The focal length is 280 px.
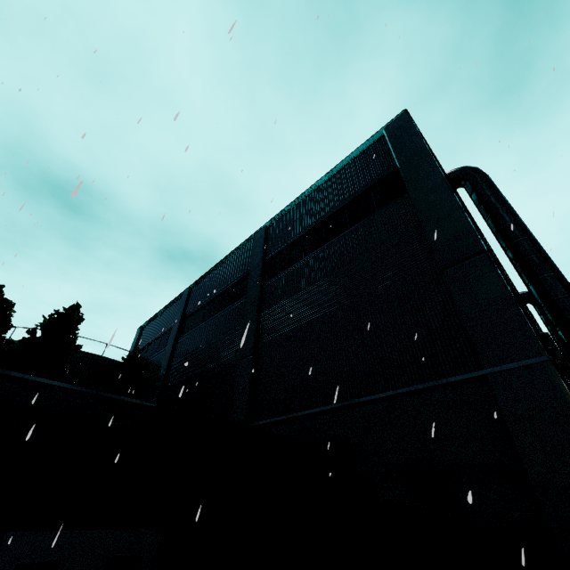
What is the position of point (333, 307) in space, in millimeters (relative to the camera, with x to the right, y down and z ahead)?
(1562, 731, 9172)

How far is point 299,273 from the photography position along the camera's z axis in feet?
37.4

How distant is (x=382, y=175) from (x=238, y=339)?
345 inches

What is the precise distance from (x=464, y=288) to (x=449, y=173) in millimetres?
9901

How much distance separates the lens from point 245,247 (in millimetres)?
16594

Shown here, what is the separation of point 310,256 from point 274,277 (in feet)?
6.84

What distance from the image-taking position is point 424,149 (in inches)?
360

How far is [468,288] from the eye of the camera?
6191mm

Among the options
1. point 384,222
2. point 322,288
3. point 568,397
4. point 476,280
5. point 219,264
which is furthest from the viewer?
point 219,264

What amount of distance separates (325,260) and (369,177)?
144 inches

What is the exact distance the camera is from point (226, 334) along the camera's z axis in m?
13.5

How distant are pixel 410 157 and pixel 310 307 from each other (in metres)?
6.03

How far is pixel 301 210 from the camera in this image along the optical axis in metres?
13.7

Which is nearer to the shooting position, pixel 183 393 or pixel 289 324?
pixel 289 324

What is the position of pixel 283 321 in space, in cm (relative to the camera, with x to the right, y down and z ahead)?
(-5, 136, 1075)

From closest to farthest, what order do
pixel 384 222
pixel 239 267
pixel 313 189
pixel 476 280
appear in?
1. pixel 476 280
2. pixel 384 222
3. pixel 313 189
4. pixel 239 267

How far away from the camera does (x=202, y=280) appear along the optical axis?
758 inches

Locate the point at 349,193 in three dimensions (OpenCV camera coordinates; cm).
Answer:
(259, -366, 1141)

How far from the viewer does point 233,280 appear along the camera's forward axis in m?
15.6

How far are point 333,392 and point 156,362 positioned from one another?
48.4 feet

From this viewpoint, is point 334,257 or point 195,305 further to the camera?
point 195,305

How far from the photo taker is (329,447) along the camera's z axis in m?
7.07

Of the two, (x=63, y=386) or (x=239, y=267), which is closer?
(x=63, y=386)
